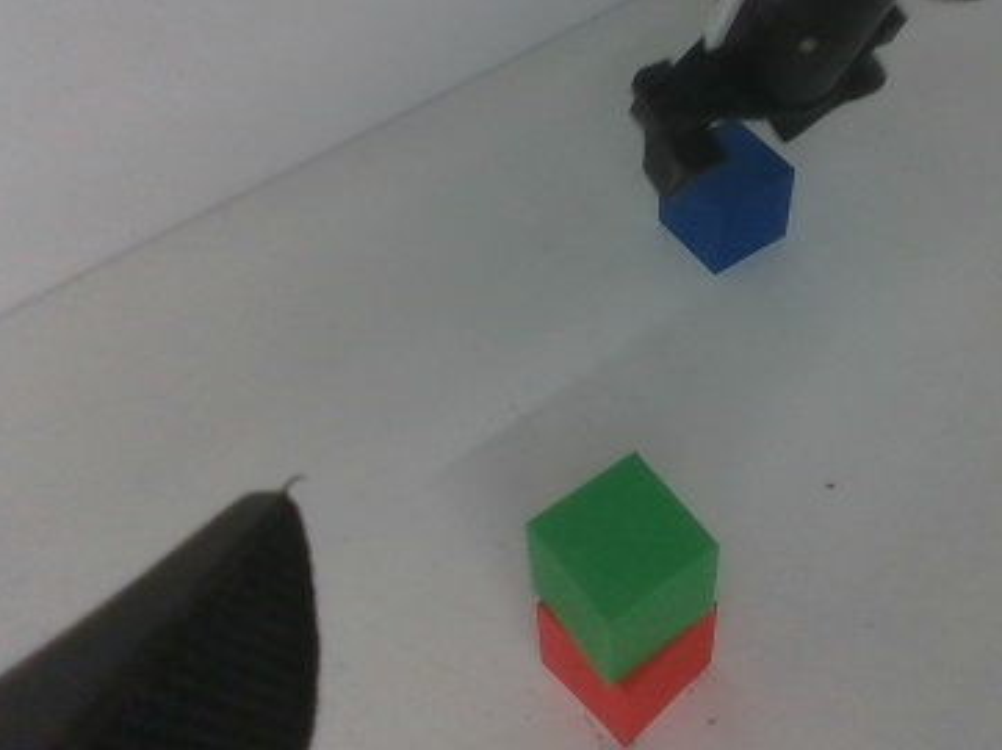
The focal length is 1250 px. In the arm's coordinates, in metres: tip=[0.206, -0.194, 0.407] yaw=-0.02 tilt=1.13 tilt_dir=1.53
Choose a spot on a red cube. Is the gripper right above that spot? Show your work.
Red cube: at (626, 707)
Going straight down, the gripper lands: below the image
Error right in the image ~ -0.009 m
Error up in the image ~ 0.136 m
Image right, in the arm's axes = (cos(yaw), sin(yaw)) = (cos(-0.02), sin(-0.02)) = (1.000, -0.020)
Image up, in the arm's axes = (-sin(yaw), cos(yaw)) = (0.020, 1.000)
Move = error right * image right + error up * image up = -0.009 * (1.000, -0.020) + 0.136 * (0.020, 1.000) = (-0.006, 0.136) m
Target = tip + move = (0.206, -0.194) + (-0.006, 0.136) = (0.200, -0.058) m
Distance to move = sqrt((-0.006)**2 + 0.136**2) = 0.136 m
Lined up (within 0.02 m)? 0.136 >= 0.02, so no
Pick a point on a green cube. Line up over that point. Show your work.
Green cube: at (626, 554)
Going straight down, the gripper lands: below the image
Error right in the image ~ -0.008 m
Error up in the image ~ 0.157 m
Image right, in the arm's axes = (cos(yaw), sin(yaw)) = (cos(-0.02), sin(-0.02)) = (1.000, -0.020)
Image up, in the arm's axes = (-sin(yaw), cos(yaw)) = (0.020, 1.000)
Move = error right * image right + error up * image up = -0.008 * (1.000, -0.020) + 0.157 * (0.020, 1.000) = (-0.005, 0.157) m
Target = tip + move = (0.206, -0.194) + (-0.005, 0.157) = (0.201, -0.037) m
Distance to move = sqrt((-0.005)**2 + 0.157**2) = 0.157 m
Lined up before moving (within 0.02 m)? 0.157 >= 0.02, so no
